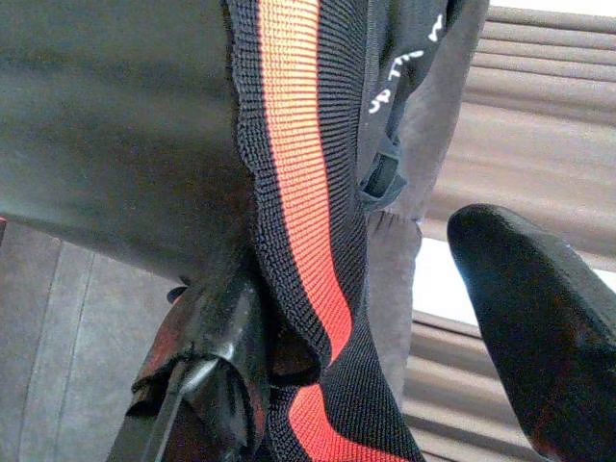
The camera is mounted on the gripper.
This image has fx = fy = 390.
Please report the distance between the lens and the point at (76, 447). I need it in m. Round it. Roughly 0.54 m.
Need depth of the point at (332, 402) from the camera. I need it in m. Round it. Roughly 0.09 m.
how far away is the point at (263, 308) from the camera in this shot
I need it in m. Round it. Roughly 0.06 m.
depth from camera for the point at (554, 412)
I need it in m. Round it. Roughly 0.06 m.
